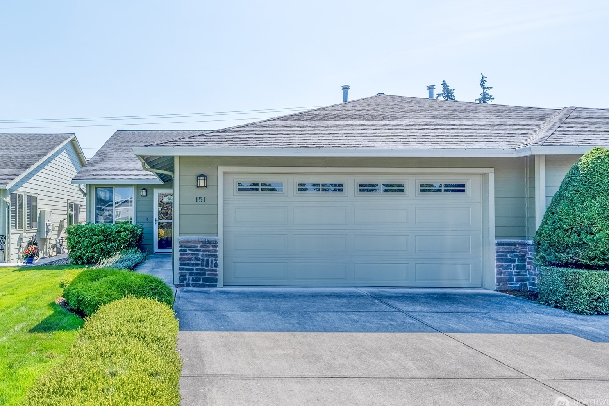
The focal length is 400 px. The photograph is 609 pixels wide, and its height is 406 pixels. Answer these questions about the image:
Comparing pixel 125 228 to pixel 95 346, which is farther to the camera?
pixel 125 228

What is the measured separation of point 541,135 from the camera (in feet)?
25.5

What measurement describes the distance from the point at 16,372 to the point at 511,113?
408 inches

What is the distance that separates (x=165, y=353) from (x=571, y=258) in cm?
619

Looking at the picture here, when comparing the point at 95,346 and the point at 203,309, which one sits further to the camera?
the point at 203,309

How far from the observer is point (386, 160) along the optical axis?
25.7 ft

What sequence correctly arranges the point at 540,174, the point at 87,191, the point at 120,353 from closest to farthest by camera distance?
the point at 120,353 < the point at 540,174 < the point at 87,191

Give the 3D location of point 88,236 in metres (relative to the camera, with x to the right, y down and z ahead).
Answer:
(-5.99, 0.93, 11.04)

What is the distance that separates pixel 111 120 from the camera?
91.5ft

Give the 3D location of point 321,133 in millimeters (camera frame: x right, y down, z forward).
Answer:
(338, -1410, 8117)

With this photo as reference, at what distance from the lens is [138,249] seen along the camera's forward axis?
12206mm

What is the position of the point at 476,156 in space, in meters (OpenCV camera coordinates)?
(3.14, -0.86, 7.37)

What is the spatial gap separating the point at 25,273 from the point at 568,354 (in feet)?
35.6

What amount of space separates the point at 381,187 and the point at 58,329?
5791mm

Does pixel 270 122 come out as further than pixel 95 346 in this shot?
Yes

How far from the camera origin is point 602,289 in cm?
605

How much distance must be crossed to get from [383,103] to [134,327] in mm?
8510

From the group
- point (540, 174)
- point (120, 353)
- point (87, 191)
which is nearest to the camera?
point (120, 353)

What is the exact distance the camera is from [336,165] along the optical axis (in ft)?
25.6

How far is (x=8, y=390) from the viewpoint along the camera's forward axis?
128 inches

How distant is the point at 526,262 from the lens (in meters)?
7.82

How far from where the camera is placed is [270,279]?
777cm

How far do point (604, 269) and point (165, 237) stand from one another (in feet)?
38.2
